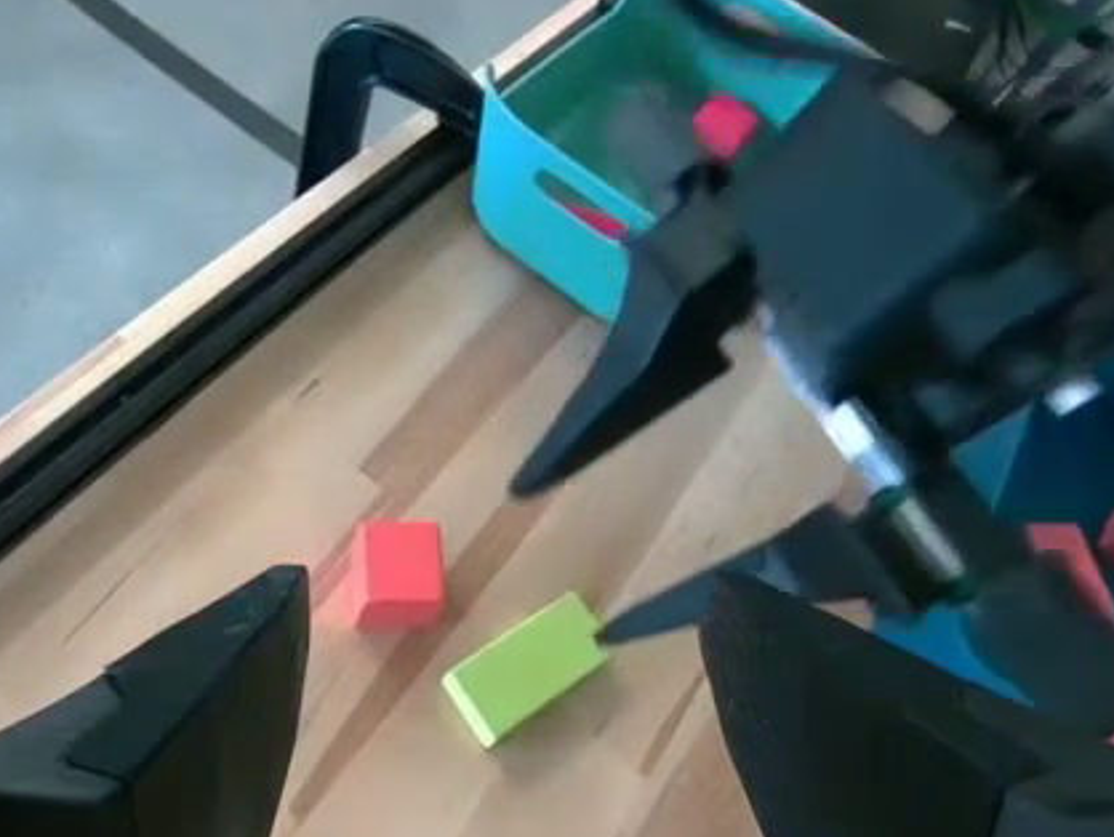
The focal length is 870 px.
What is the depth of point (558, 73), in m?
0.444
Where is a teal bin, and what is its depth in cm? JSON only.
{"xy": [640, 49], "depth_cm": 49.0}
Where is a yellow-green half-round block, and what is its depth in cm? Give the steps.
Pixel: (547, 654)
Edge pixels: (463, 714), (595, 619)
Size in pixels = √((595 - 463)² + (714 - 619)²) = 163 px
Physical size ≈ 6.2 cm
Distance = focal length × physical size / size in pixels = 870 × 6.2 / 163 = 33.1 cm
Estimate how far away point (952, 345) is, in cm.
17.5
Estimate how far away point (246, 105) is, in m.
1.657
